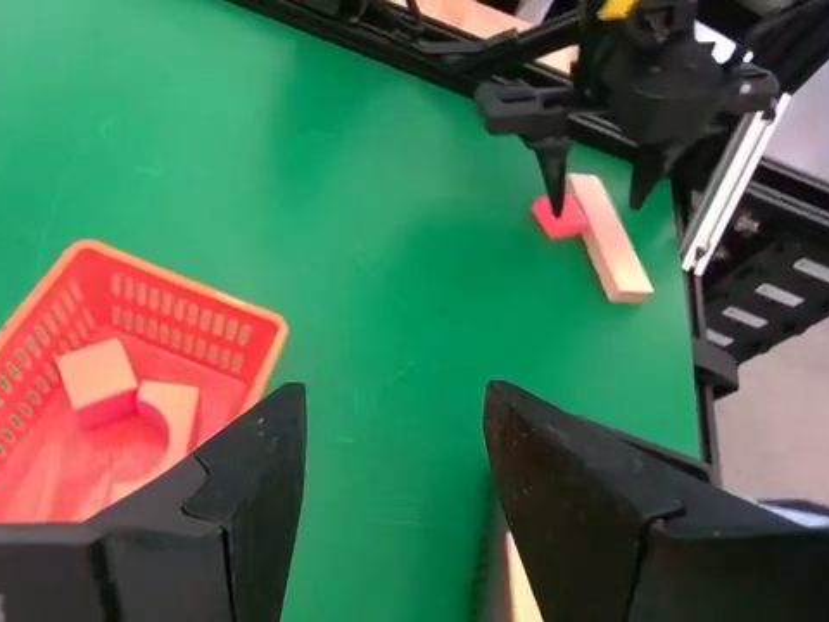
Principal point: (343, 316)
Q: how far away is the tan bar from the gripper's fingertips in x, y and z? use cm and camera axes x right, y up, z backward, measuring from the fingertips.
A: (18.8, 6.3, -30.1)
